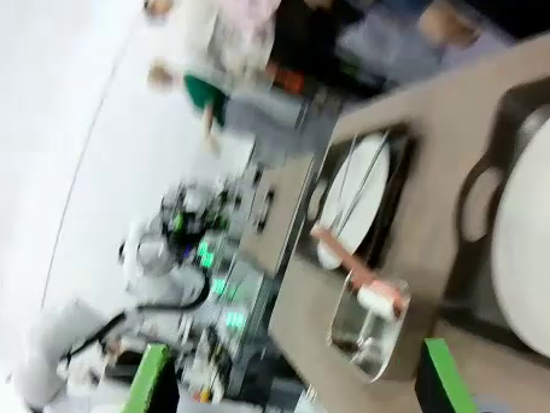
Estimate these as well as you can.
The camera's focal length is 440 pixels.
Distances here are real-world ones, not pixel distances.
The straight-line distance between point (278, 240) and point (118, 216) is two hundred sixty-two centimetres.
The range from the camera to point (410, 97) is seventy-eight centimetres.
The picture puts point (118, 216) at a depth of four hundred twenty-six centimetres.
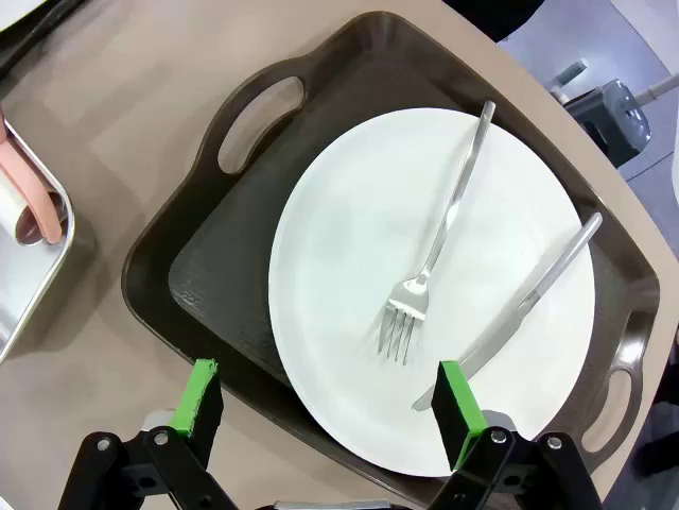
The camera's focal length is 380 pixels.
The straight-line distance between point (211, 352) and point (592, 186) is thirty-five centimetres.
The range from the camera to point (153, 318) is twenty-one centimetres.
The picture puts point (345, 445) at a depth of twenty-two centimetres.
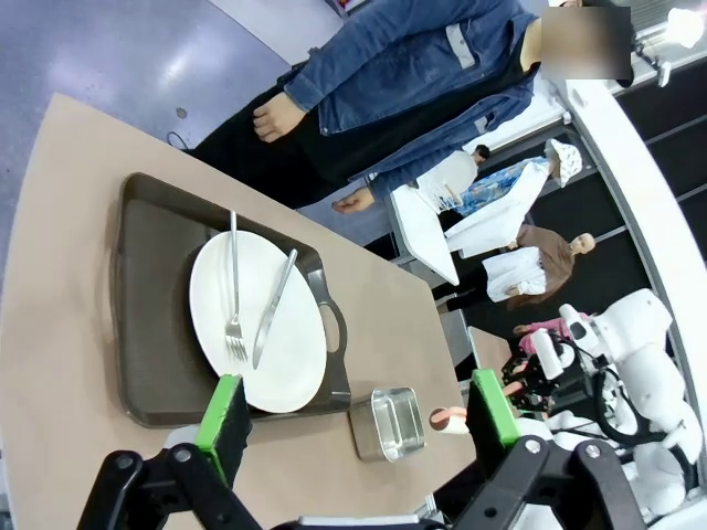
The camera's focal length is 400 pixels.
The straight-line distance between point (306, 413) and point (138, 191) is thirty-six centimetres.
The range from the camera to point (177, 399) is thirty-eight centimetres.
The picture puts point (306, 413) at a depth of fifty-two centimetres.
